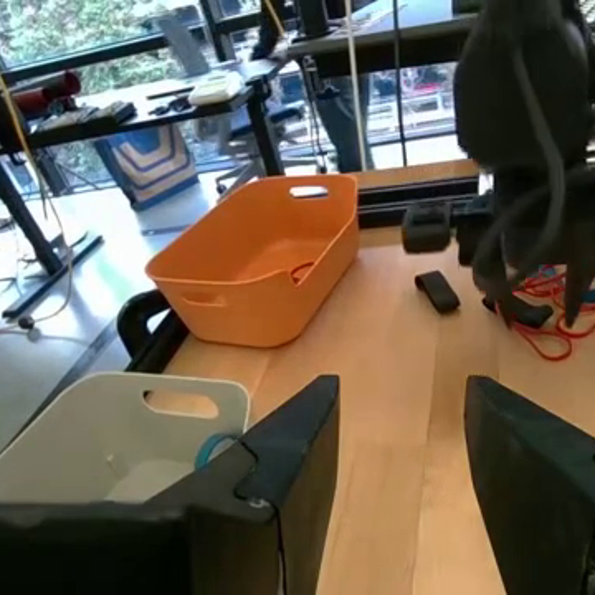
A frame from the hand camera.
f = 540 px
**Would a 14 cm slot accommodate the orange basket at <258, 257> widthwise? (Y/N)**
N.

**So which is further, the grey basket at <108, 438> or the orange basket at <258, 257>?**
The orange basket.

